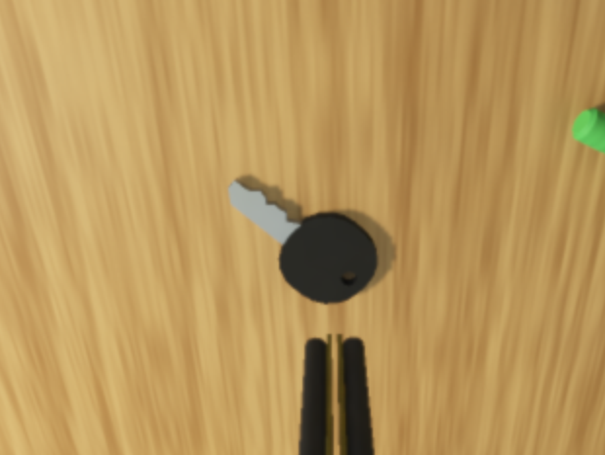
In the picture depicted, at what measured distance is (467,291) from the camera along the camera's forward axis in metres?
0.136

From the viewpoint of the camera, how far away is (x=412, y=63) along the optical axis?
0.373ft

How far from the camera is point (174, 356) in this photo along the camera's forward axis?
152 mm

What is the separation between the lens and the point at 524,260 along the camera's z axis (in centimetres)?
13.1

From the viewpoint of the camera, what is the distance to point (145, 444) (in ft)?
0.551

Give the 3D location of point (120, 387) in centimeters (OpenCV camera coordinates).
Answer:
(-5.3, 4.7, 15.9)

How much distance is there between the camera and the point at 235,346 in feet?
0.490

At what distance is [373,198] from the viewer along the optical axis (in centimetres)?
12.7

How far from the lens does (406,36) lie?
4.38 inches

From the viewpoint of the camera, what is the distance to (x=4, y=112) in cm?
12.6
